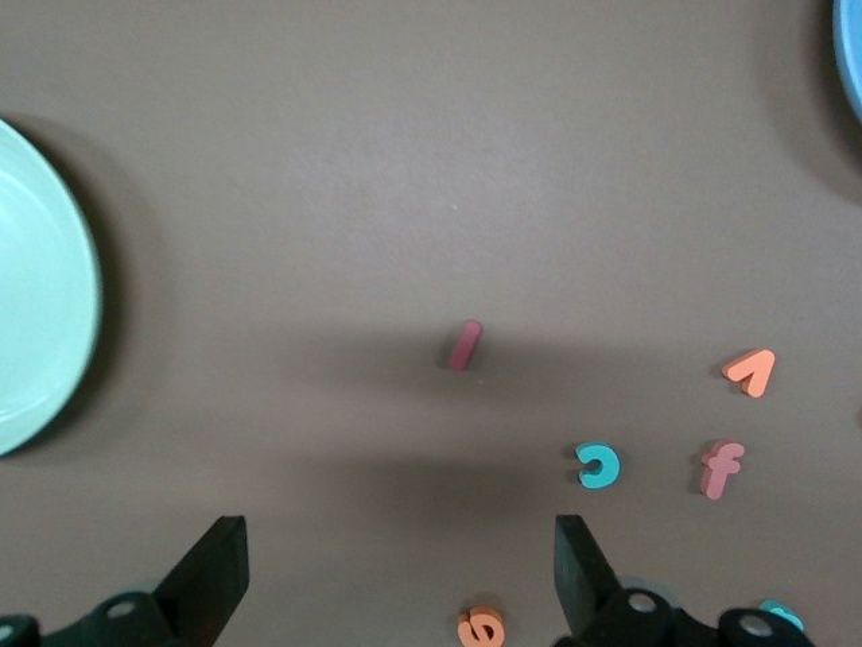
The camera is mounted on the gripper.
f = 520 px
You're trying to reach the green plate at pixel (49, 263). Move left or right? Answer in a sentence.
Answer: Relative to the end effector, the green plate at pixel (49, 263) falls on the left.
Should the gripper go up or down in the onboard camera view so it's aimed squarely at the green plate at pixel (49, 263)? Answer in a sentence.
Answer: Pointing the TCP at the green plate at pixel (49, 263) means moving it in the image up.
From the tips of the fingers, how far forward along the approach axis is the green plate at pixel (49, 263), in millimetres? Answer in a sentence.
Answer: The along-axis distance from the fingertips to the green plate at pixel (49, 263) works out to 123mm.
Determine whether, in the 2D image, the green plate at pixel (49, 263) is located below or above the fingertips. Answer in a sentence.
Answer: The green plate at pixel (49, 263) appears above the fingertips in the 2D image.
